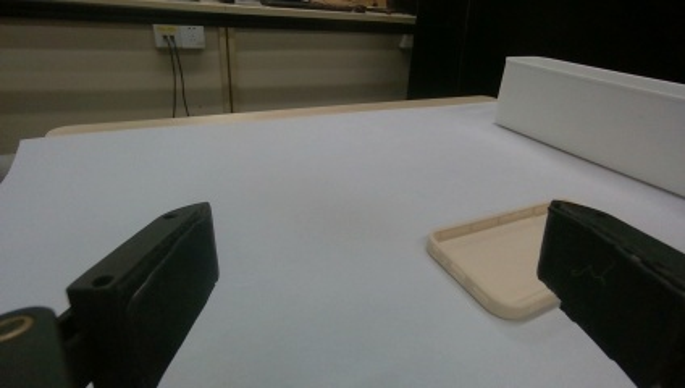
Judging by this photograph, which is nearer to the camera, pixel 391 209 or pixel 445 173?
pixel 391 209

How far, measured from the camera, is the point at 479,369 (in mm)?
177

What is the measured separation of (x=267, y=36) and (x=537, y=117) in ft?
4.233

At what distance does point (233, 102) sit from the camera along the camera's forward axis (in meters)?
1.538

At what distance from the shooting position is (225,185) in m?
0.311

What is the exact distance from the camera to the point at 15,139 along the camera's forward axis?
3.958 ft

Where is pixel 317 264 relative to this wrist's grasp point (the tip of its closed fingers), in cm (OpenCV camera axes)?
(-2.7, 3.9, 12.2)

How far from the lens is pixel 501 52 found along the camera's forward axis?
1.318m

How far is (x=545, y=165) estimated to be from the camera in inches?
16.25

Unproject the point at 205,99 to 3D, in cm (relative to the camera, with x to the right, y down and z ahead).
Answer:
(-57.4, -39.9, 146.7)

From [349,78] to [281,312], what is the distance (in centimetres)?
171.1

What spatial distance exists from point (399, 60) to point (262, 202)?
5.845ft

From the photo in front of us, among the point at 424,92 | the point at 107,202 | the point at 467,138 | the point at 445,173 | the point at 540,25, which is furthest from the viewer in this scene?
the point at 424,92

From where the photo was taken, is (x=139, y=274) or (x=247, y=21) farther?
(x=247, y=21)

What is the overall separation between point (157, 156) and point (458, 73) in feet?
4.748

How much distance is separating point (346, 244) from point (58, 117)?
1.440 metres

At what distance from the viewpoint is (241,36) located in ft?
4.674

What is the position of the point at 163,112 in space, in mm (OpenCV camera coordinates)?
(-716, -329, 1397)

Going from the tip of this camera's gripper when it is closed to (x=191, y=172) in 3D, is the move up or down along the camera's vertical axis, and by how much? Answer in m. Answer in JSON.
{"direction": "up", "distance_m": 0.028}

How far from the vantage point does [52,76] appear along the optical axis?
117.3 cm

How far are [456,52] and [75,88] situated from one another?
1.457 metres

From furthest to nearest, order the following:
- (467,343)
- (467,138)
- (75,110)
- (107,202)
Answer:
(75,110)
(467,138)
(107,202)
(467,343)

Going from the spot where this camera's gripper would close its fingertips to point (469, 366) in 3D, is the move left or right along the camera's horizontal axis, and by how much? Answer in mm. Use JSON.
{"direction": "right", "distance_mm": 55}

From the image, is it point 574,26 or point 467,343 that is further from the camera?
point 574,26

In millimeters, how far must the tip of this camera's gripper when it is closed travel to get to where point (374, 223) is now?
170

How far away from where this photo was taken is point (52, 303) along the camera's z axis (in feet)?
0.624

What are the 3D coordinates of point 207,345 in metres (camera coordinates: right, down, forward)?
(-0.069, 0.076, 0.177)
